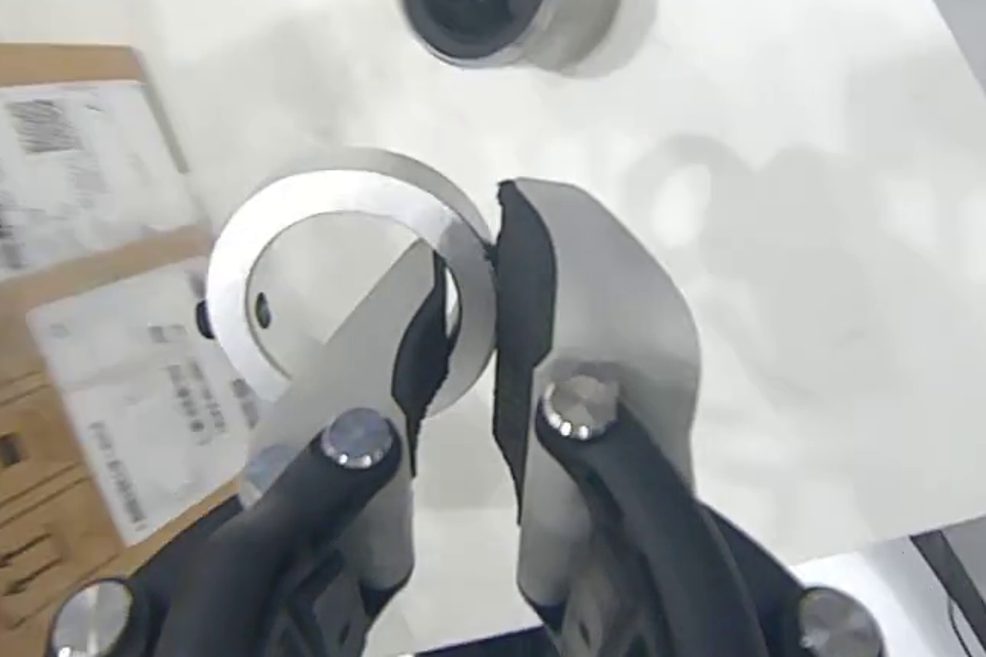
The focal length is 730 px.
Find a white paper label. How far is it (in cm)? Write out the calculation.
Pixel: (8, 181)
Edge pixels: (0, 89), (54, 263)
Size in the image = sqrt((54 - 0)**2 + (263 - 89)**2) = 182 px
Physical size ~ 7.4 cm
Depth = focal length * physical size / size in the image = 730 * 7.4 / 182 = 29.7 cm
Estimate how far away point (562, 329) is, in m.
0.09
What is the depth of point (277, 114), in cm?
32.9
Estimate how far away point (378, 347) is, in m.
0.10
